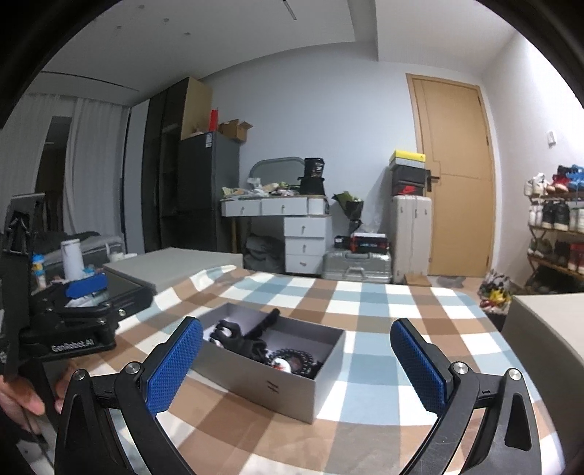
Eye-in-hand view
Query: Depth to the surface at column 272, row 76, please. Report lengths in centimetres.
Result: 200.5
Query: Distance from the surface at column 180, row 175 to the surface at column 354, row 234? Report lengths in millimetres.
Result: 1823
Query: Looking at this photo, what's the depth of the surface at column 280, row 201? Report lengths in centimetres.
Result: 177.3
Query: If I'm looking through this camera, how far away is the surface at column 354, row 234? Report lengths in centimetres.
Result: 147.0
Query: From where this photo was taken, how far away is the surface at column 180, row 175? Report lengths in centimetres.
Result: 201.1
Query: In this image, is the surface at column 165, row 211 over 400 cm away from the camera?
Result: No.
